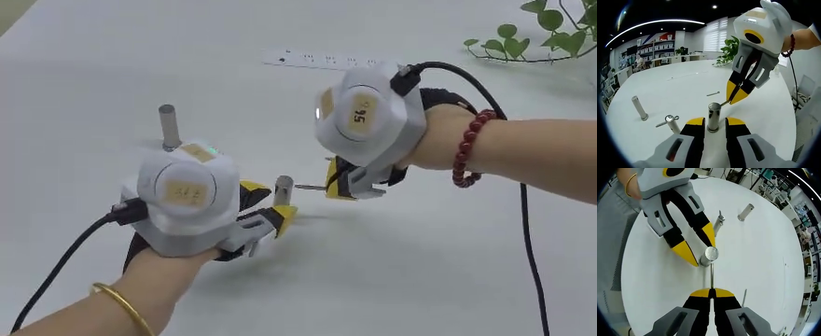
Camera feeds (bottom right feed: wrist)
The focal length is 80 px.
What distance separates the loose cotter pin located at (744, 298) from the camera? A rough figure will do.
Depth: 16 centimeters.
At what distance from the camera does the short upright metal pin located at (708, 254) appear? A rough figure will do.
It's 11 centimeters away.
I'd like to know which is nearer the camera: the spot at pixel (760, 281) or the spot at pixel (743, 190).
Looks like the spot at pixel (760, 281).
